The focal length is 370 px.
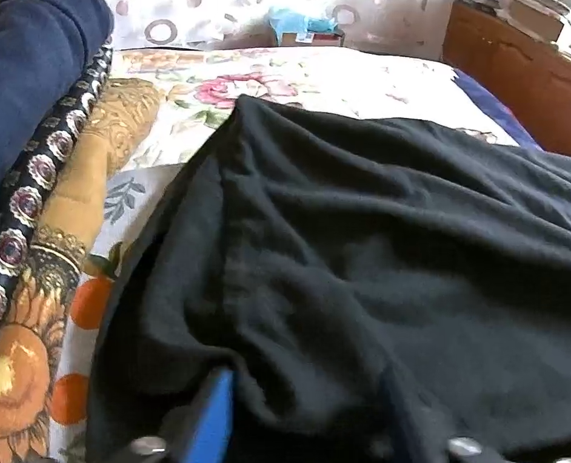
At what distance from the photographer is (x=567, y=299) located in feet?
0.488

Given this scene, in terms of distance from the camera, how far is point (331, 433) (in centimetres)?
10.4

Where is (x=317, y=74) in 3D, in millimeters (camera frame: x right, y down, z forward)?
(83, -446, 995)

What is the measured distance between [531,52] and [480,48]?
0.337m

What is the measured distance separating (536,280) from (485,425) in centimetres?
8.0

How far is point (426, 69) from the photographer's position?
3.711ft

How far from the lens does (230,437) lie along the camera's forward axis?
105 mm

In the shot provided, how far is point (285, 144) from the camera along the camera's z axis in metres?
0.204

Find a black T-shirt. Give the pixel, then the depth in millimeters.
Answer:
[437,253], 162 millimeters

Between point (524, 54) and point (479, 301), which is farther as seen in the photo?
point (524, 54)

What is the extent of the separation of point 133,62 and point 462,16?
1.604m

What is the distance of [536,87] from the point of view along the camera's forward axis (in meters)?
1.244

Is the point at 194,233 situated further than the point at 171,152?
No

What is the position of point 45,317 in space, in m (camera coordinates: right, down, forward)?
(-0.078, 0.024, 0.101)

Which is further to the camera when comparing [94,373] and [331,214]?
[331,214]

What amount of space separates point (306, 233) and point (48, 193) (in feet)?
0.360

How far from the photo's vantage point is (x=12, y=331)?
0.087 meters

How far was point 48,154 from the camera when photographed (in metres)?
0.124
